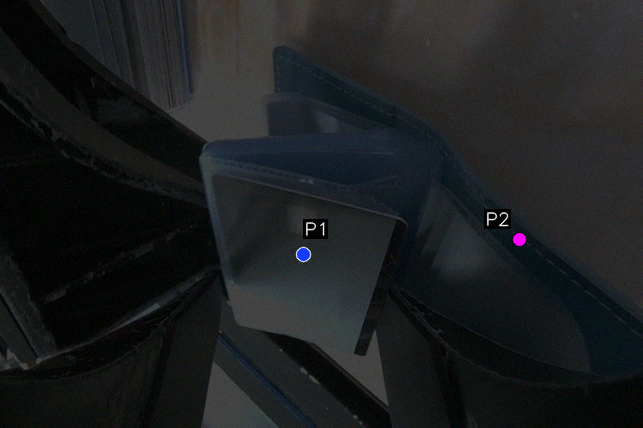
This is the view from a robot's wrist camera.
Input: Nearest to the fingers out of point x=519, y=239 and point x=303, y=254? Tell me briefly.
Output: Weighing point x=519, y=239 against point x=303, y=254, the one closer to the hand is point x=303, y=254.
